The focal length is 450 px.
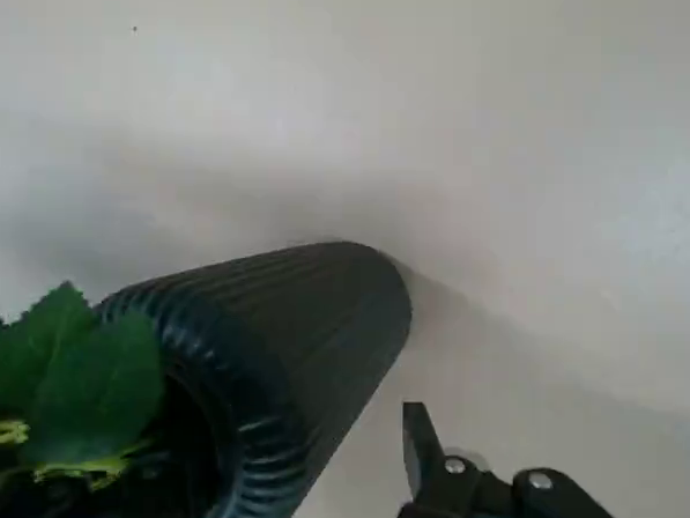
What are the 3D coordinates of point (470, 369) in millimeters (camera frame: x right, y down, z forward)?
(82, 72, 292)

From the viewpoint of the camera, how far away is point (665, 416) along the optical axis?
0.851 feet

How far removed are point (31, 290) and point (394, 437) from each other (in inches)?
13.77

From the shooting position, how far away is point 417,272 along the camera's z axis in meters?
0.295

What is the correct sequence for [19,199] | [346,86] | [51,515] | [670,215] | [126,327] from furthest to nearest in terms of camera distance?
[19,199] → [346,86] → [670,215] → [126,327] → [51,515]

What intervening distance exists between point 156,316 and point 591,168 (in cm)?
24.5

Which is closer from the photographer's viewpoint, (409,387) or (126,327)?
(126,327)

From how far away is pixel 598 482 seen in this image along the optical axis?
275 millimetres

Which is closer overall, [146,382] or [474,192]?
[146,382]

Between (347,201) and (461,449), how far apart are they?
0.603ft

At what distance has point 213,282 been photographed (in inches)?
5.59

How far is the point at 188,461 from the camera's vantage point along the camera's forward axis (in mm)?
113

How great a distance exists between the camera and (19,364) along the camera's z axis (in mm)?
101

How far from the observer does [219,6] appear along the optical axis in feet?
1.034

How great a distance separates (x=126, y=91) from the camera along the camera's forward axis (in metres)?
0.349

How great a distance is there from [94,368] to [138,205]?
0.283 meters

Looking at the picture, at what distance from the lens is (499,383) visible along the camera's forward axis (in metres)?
0.287

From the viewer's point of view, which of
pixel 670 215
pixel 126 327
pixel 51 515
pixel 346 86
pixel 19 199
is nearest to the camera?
pixel 51 515

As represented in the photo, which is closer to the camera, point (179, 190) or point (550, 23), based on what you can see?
point (550, 23)

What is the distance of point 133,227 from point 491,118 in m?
0.283

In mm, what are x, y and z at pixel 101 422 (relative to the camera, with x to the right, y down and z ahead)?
(-56, 38, 102)

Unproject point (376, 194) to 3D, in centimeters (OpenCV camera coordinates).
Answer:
(2.1, -4.2, 29.7)

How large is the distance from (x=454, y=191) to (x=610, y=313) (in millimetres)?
117
